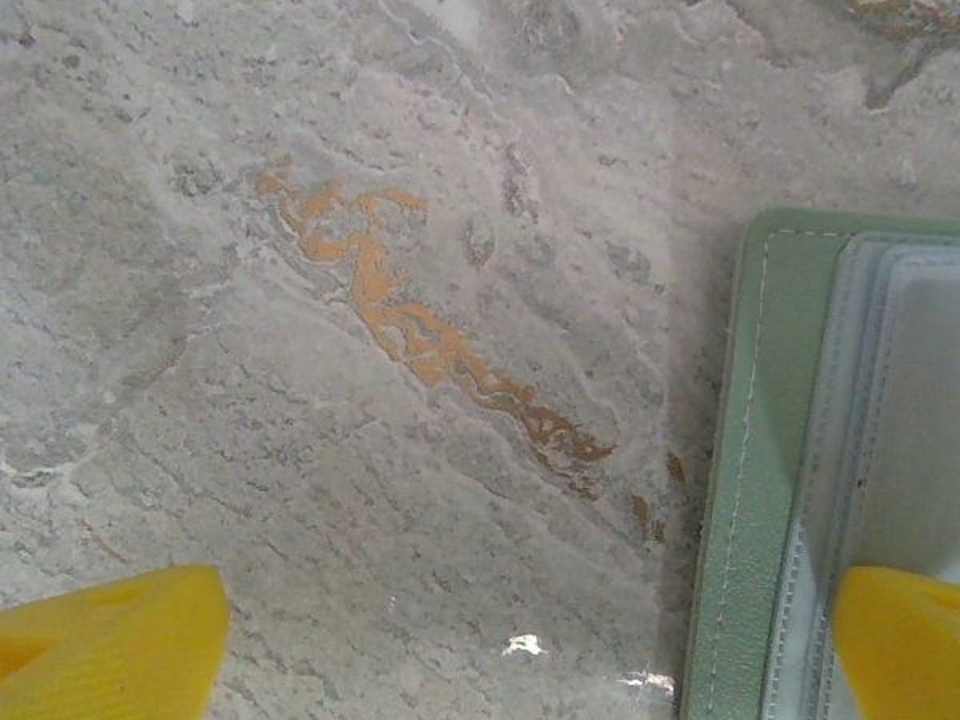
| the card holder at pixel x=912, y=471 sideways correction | 0.06 m right |
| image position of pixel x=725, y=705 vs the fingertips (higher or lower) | lower |
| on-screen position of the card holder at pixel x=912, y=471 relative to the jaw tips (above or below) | above |
